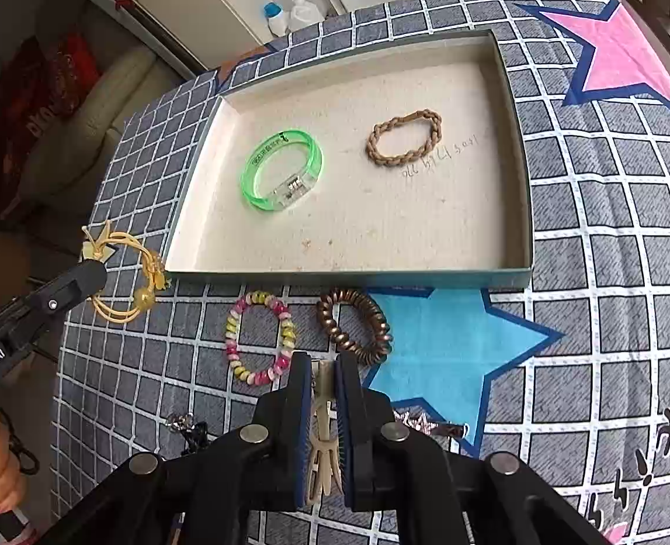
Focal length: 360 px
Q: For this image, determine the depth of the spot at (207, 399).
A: About 27.3 cm
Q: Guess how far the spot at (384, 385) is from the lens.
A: About 21.8 cm
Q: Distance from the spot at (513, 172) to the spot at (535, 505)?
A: About 21.8 cm
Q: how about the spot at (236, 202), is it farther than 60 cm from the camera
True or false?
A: False
